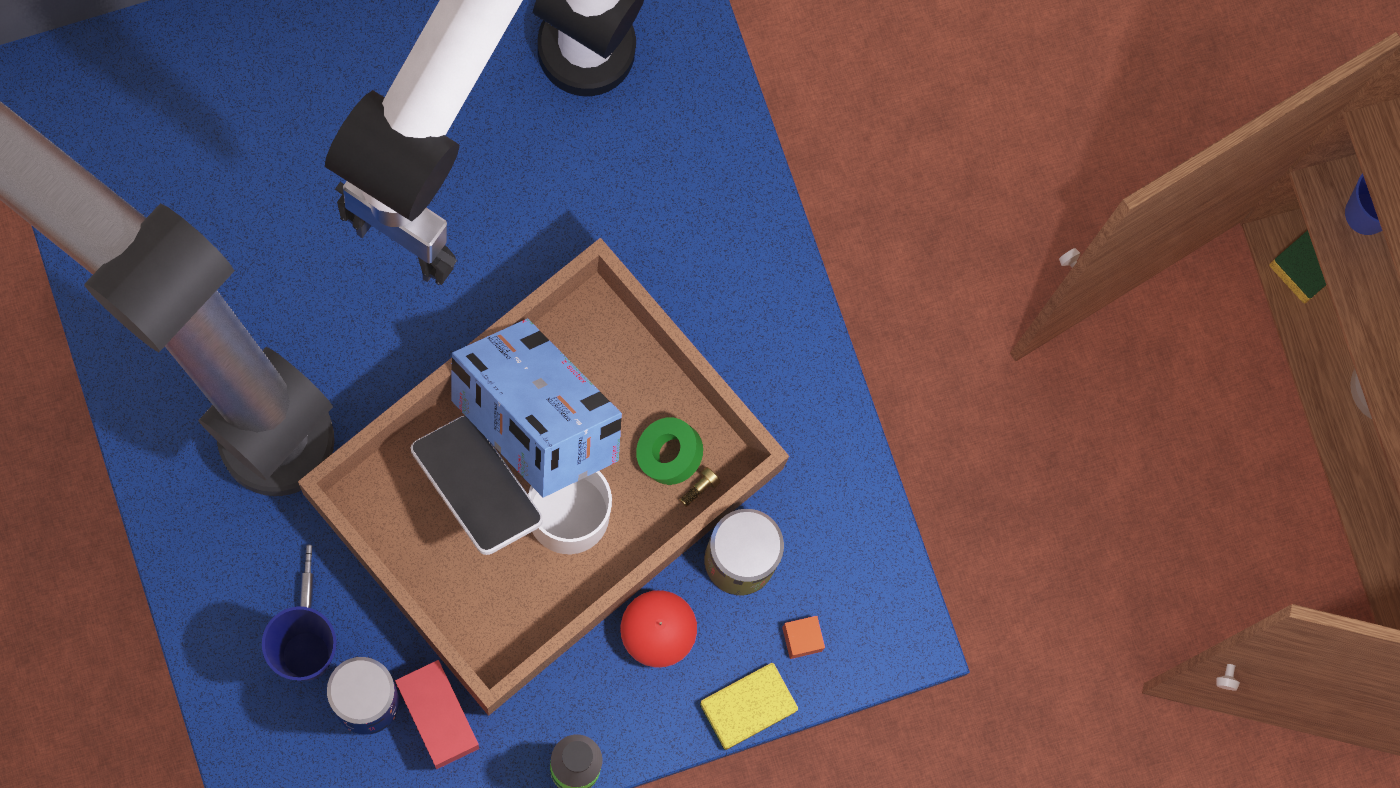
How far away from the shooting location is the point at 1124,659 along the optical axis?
3896 millimetres

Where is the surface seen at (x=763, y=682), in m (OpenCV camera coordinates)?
(0.065, 0.295, 3.021)

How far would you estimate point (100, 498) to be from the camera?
3860 millimetres

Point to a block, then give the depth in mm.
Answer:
(437, 714), 2971 mm

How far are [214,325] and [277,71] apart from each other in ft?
1.779

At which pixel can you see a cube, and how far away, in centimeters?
(803, 637), 302.4 centimeters

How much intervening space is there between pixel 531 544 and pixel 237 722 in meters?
0.350

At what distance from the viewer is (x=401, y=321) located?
3.102m

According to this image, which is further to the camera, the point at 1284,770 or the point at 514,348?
the point at 1284,770

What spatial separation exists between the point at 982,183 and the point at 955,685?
68.7 centimetres

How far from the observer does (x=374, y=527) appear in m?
3.053

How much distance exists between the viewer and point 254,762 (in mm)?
2999

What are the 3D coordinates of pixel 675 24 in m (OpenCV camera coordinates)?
(-0.026, -0.399, 3.187)

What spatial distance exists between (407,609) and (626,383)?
34.2 centimetres

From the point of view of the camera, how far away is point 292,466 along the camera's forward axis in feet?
9.935

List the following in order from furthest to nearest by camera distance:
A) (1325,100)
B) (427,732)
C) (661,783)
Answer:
(661,783) → (1325,100) → (427,732)

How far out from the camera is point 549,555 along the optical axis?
3057 mm

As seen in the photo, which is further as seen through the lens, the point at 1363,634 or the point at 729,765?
the point at 729,765

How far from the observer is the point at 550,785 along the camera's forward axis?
9.881 feet
